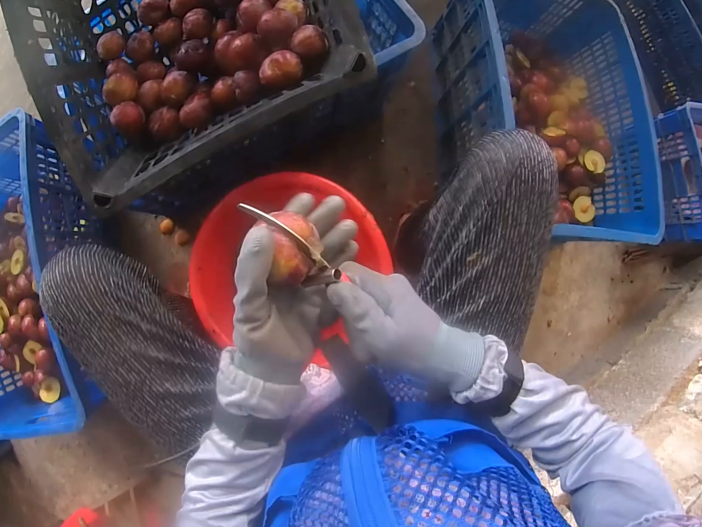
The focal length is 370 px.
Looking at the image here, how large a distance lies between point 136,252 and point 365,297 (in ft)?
2.27

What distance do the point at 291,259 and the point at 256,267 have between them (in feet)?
0.09

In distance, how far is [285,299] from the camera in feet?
0.95

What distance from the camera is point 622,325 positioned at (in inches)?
31.74

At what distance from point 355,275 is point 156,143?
0.41 meters

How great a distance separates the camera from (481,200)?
327mm

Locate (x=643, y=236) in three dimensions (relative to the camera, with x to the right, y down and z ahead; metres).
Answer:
(0.510, -0.058, 0.484)

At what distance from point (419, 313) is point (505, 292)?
116mm

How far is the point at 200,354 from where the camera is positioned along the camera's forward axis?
354 mm

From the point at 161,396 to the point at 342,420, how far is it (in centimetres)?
18.5

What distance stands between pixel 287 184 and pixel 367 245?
0.14 meters

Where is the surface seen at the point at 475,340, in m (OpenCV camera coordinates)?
(0.104, 0.063, 0.286)

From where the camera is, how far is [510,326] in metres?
0.34

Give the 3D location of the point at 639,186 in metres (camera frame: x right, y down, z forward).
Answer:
(0.592, -0.170, 0.564)

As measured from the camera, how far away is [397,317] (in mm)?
261

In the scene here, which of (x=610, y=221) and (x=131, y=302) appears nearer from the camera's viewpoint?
(x=131, y=302)

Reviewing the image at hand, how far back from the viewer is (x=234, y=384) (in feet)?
0.82

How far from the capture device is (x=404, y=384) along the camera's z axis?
0.36 metres

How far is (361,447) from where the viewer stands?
0.640ft
